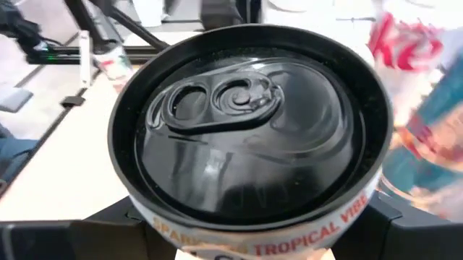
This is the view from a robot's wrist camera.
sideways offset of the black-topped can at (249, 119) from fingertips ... Left by 0.4 cm.
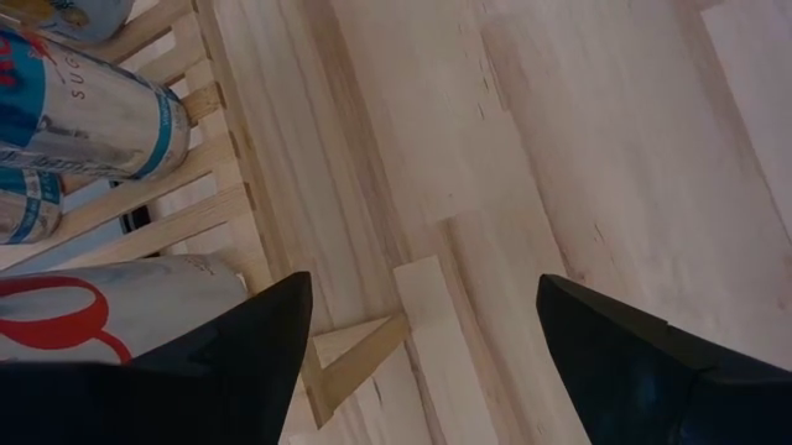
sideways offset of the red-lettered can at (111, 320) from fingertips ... Left by 9.8 cm.
